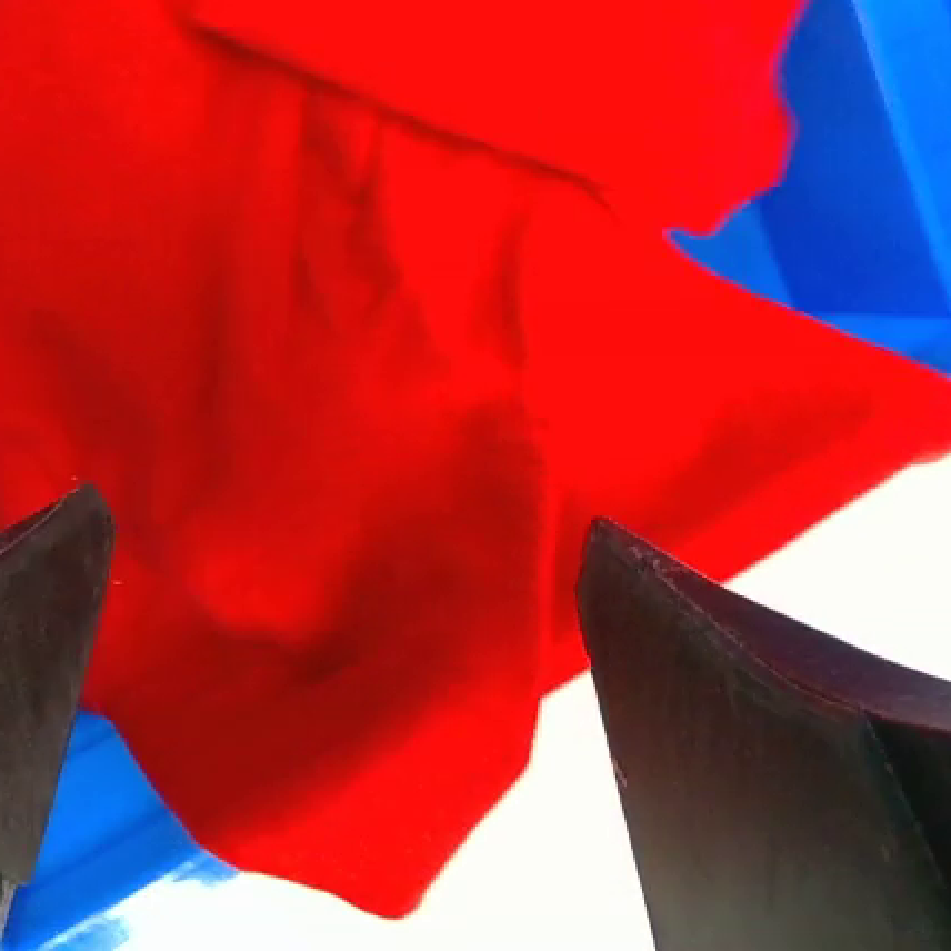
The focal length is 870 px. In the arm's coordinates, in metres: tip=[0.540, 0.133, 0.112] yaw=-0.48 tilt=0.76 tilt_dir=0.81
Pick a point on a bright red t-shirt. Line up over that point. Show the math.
Bright red t-shirt: at (316, 329)
Where the gripper would land: (304, 508)
Gap right in the image ≈ 0.003 m
Gap up in the image ≈ 0.034 m
Image right, in the arm's axes = (cos(yaw), sin(yaw)) = (cos(-0.48), sin(-0.48)) = (0.887, -0.462)
Image up, in the arm's axes = (-sin(yaw), cos(yaw)) = (0.462, 0.887)
Move = gap right × image right + gap up × image up = 0.003 × (0.887, -0.462) + 0.034 × (0.462, 0.887) = (0.018, 0.029) m
Target = tip + move = (0.540, 0.133) + (0.018, 0.029) = (0.558, 0.162) m
Distance to move = √(0.018² + 0.029²) = 0.034 m
Lined up before moving (within 0.02 m)? 0.034 ≥ 0.02, so no
